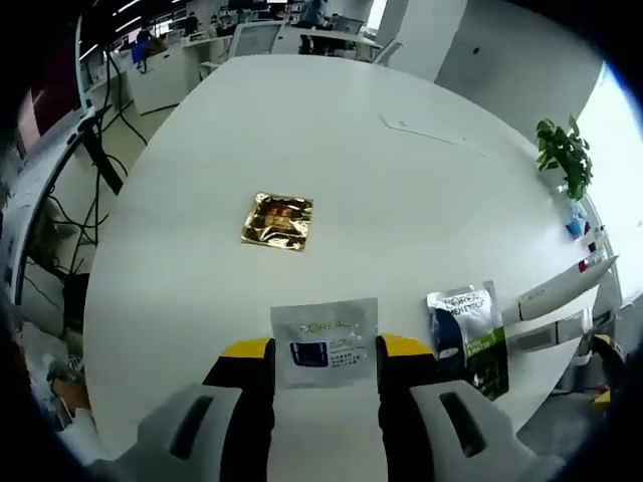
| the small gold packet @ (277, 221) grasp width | 0.06 m |
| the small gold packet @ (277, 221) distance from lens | 0.21 m |
